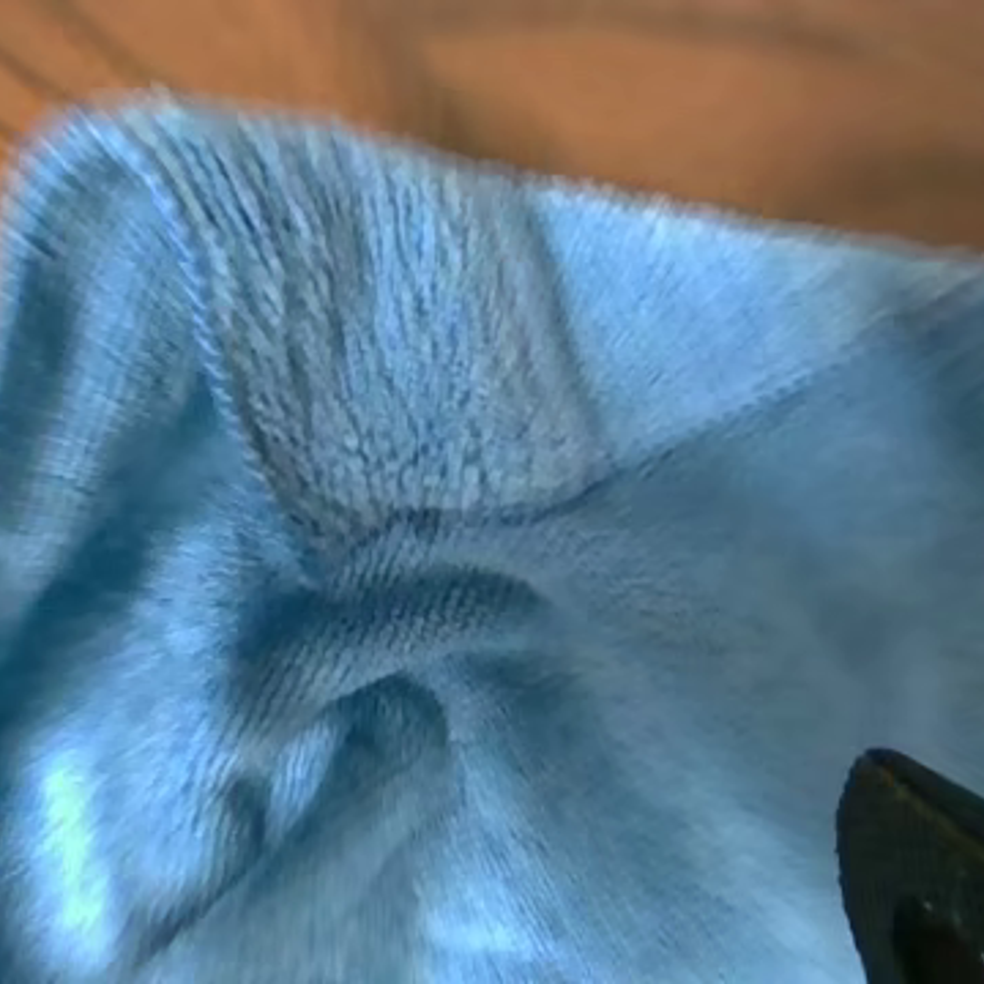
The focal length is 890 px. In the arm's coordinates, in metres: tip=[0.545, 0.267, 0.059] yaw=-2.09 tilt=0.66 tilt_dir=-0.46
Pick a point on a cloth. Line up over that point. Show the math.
Cloth: pixel (507, 504)
Where the gripper would land: (421, 766)
Error right in the image ≈ 0.016 m
Error up in the image ≈ 0.046 m
Image right, in the arm's axes = (cos(yaw), sin(yaw)) = (cos(-2.09), sin(-2.09)) = (-0.496, -0.868)
Image up, in the arm's axes = (-sin(yaw), cos(yaw)) = (0.868, -0.496)
Move = error right * image right + error up * image up = 0.016 * (-0.496, -0.868) + 0.046 * (0.868, -0.496) = (0.032, -0.037) m
New position = tip + move = (0.545, 0.267) + (0.032, -0.037) = (0.577, 0.230) m
Length of the move = sqrt(0.032^2 + (-0.037)^2) = 0.049 m
Lined up before the move (within 0.02 m)? 0.049 >= 0.02, so no
